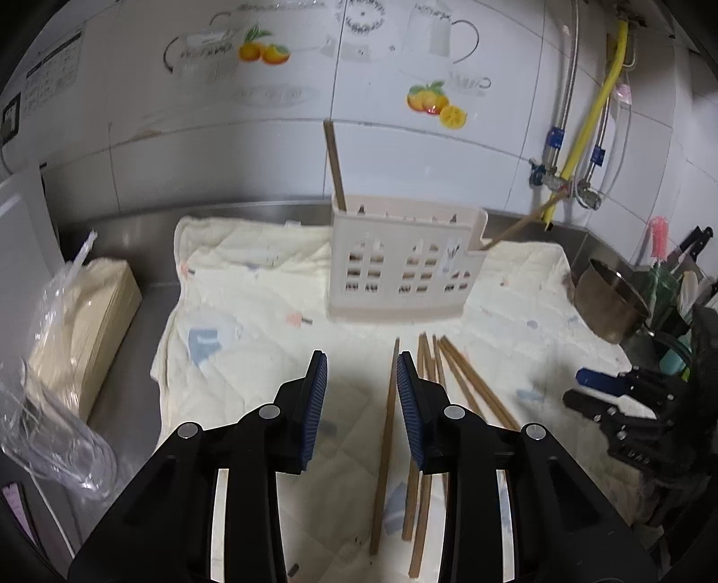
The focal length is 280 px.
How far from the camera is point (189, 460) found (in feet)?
0.172

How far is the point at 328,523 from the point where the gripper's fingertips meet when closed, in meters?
0.152

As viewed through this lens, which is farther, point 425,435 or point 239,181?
point 239,181

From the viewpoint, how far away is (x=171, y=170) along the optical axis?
0.943ft

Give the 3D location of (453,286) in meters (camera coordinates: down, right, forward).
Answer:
(-0.004, 0.114, 0.334)

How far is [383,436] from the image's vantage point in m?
0.228

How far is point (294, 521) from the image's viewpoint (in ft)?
0.502

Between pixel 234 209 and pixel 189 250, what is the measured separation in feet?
0.279

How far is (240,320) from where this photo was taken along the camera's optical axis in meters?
0.308

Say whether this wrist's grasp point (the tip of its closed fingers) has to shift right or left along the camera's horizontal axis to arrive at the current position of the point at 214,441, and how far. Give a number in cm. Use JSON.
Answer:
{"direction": "left", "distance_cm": 4.6}

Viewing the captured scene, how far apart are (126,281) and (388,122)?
0.422 meters

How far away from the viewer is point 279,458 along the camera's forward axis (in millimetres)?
65

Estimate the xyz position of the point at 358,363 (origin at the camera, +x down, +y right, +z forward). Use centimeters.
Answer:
(8.1, -0.3, 29.3)

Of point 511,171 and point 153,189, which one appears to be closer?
point 153,189

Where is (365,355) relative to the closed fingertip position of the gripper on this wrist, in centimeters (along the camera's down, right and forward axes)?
(3.9, 0.4, 17.2)

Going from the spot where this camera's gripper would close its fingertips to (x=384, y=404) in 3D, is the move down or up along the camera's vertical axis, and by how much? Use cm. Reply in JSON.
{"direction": "down", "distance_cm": 7.9}

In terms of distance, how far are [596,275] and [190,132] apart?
0.676 m

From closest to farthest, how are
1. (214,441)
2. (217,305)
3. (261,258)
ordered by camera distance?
(214,441) → (217,305) → (261,258)

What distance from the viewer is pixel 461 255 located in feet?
0.991

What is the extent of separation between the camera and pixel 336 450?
0.695 feet

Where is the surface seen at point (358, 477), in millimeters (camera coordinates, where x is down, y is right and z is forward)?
(158, -3, 194)

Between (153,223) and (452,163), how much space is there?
1.477ft

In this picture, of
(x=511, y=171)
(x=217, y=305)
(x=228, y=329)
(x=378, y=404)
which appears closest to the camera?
(x=378, y=404)

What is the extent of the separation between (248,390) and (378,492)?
155 millimetres

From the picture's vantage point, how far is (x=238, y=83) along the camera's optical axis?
24.5 centimetres

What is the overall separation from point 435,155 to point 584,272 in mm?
369

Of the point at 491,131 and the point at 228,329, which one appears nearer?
the point at 228,329
